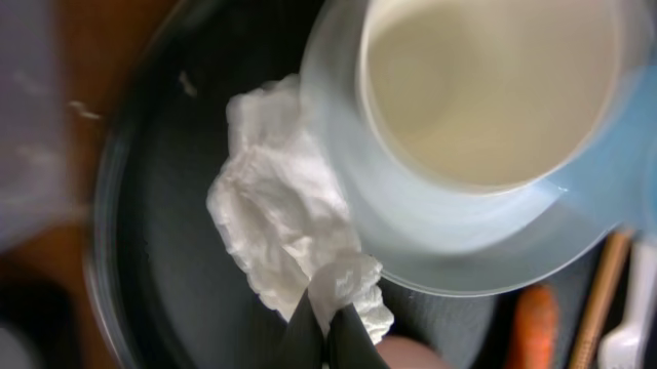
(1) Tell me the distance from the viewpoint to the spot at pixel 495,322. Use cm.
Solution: 21.1 centimetres
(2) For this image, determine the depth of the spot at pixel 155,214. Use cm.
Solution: 18.7 centimetres
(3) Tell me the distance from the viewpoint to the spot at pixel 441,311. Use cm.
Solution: 20.8 centimetres
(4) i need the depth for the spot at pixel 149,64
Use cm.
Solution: 17.1 centimetres
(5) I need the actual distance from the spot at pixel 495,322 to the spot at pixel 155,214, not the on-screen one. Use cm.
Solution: 21.7 centimetres
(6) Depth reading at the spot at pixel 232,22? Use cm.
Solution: 16.9 centimetres
